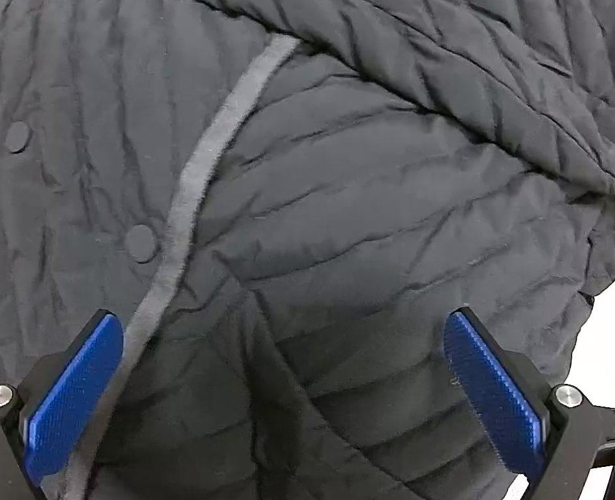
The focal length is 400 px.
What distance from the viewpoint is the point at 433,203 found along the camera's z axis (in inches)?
7.78

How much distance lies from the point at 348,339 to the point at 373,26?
0.167 meters

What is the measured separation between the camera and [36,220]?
19.4cm

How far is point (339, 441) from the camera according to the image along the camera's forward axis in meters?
0.185

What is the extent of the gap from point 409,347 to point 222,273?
101 mm

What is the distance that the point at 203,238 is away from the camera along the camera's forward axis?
0.201 m

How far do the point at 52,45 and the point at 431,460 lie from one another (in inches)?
13.11

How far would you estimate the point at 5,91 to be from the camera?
7.55 inches

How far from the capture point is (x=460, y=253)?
197 mm

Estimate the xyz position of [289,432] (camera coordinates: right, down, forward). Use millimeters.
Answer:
(-8, 93, 188)

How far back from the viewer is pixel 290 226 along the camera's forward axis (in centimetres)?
19.6

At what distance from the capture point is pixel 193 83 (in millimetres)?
192

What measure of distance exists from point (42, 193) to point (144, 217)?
70mm

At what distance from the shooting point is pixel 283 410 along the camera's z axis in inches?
7.48

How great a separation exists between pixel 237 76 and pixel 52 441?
189 mm

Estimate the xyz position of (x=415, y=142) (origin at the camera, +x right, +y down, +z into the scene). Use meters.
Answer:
(0.058, -0.056, 0.201)

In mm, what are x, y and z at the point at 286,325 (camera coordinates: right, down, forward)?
(-10, 37, 197)

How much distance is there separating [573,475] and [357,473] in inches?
6.01
